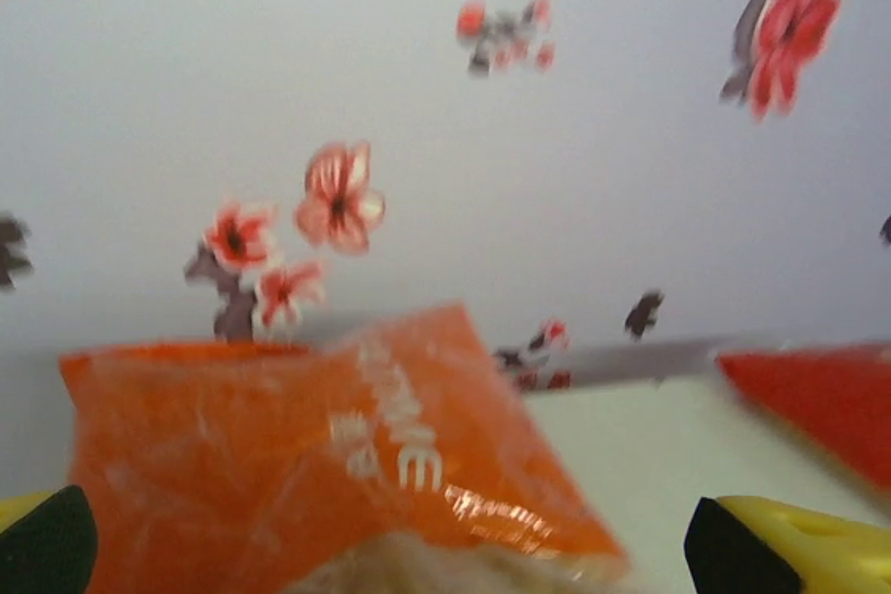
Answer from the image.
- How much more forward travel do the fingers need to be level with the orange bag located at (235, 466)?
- 6.2 cm
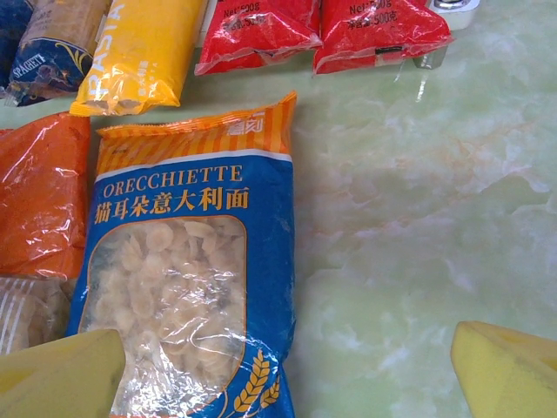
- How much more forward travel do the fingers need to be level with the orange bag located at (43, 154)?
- 20.9 cm
